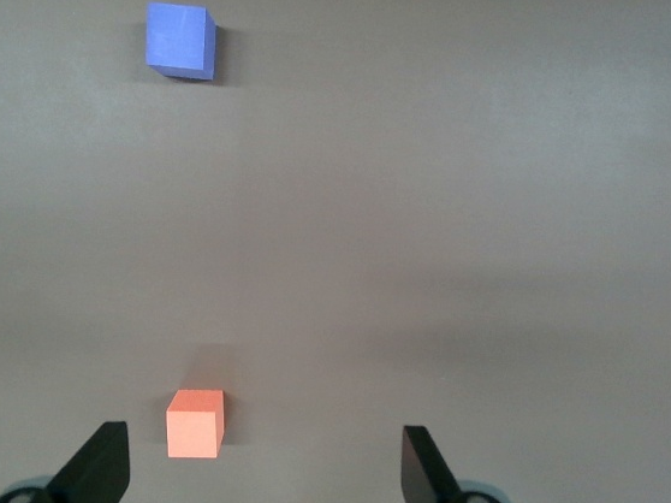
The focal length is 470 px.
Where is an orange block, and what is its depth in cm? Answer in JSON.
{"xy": [196, 412], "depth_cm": 56.2}
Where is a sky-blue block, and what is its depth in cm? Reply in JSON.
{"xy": [180, 30], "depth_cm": 46.8}
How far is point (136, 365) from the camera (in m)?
0.61
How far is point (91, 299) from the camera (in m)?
0.59
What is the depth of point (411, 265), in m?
0.58
